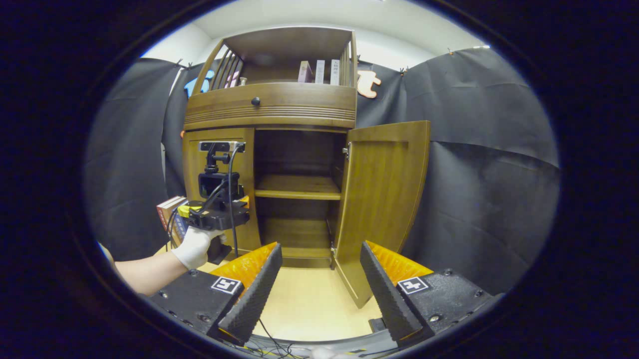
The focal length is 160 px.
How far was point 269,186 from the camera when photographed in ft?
1.73

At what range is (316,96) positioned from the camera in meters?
0.38

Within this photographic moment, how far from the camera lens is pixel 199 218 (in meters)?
0.18

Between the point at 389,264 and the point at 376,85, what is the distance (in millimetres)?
1287

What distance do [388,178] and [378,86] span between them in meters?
1.11

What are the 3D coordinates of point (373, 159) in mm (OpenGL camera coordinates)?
(106, 56, -303)

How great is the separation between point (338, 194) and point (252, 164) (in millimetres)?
276

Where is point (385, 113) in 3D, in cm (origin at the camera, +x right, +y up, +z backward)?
(47.1, 57.8, -98.1)

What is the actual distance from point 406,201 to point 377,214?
92 millimetres

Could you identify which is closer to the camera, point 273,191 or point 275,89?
point 275,89

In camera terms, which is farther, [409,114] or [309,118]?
[409,114]

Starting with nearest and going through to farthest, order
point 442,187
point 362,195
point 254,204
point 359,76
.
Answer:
point 362,195 < point 254,204 < point 442,187 < point 359,76

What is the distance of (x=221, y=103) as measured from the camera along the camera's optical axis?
35.0 cm

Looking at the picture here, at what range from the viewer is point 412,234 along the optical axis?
0.90 meters

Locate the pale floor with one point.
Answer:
(309, 304)

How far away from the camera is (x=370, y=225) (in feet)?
1.02

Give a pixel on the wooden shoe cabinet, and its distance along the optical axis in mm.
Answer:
(272, 107), 376 mm

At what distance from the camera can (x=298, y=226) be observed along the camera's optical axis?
0.77 m

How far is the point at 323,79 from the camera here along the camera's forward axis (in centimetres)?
55.9
